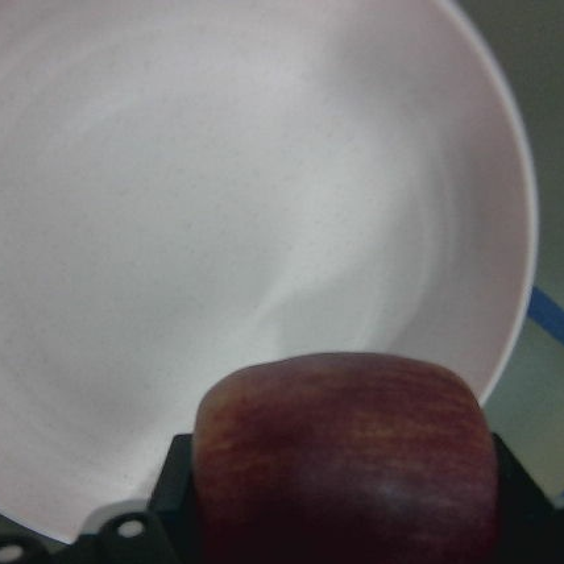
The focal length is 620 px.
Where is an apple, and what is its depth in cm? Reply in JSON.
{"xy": [347, 467], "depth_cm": 11.7}
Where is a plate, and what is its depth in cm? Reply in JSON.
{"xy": [129, 200], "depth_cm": 18.9}
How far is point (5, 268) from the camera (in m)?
0.190
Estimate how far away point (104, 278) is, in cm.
19.7
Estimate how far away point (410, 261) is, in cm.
20.8
